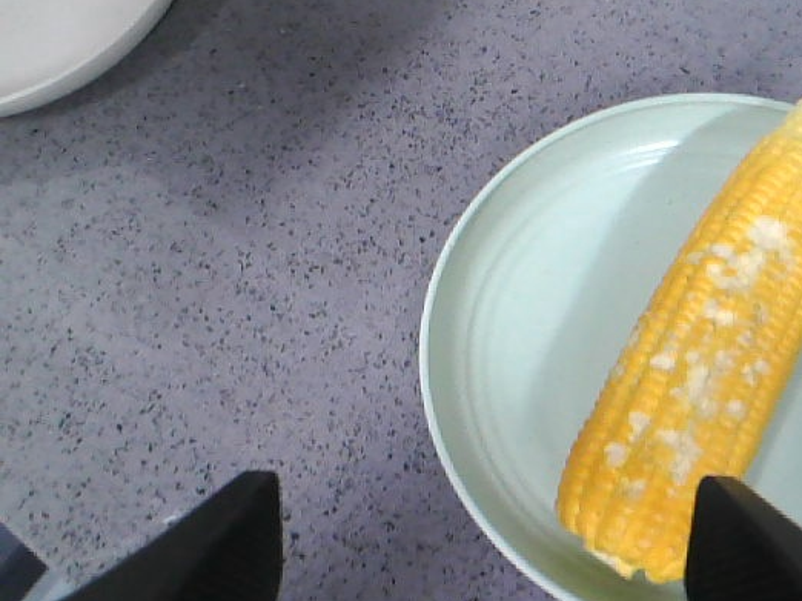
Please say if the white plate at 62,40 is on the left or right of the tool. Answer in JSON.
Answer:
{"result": "left"}
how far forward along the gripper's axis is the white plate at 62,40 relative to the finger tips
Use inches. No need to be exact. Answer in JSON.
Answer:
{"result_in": 10}
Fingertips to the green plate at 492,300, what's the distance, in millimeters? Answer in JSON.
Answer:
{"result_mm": 163}
